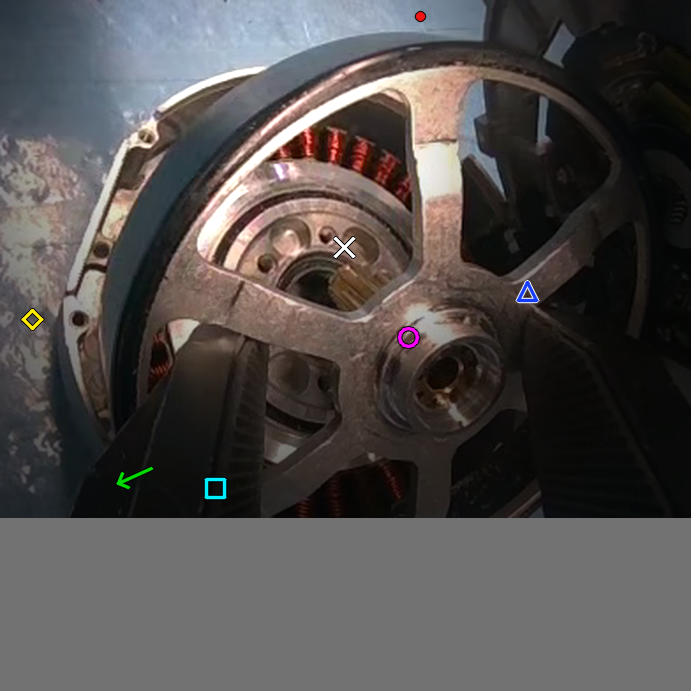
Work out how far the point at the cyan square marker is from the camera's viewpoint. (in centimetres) 6.4
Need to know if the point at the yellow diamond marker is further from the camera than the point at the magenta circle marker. Yep.
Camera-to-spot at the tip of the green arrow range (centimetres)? 6.4
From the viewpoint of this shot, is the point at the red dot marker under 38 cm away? Yep.
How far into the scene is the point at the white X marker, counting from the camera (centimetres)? 10.0
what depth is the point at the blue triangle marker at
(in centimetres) 9.6
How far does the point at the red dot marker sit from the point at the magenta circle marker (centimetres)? 13.7
